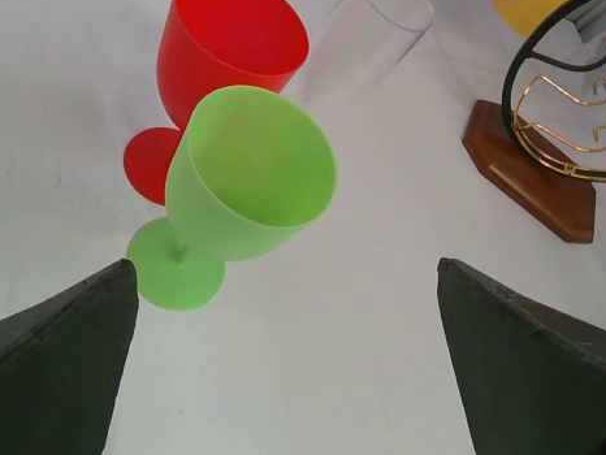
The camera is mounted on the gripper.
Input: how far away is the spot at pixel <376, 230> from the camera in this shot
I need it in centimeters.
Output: That's 49.6cm.
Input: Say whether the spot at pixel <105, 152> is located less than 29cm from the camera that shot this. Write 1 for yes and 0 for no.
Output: 0
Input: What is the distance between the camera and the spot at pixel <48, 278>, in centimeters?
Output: Roughly 34.0cm.
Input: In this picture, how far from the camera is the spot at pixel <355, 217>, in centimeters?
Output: I'd say 49.1cm.
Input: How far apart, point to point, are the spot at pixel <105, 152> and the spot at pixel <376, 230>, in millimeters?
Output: About 257mm, straight-line.
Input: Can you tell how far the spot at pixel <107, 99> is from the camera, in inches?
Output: About 16.4in.
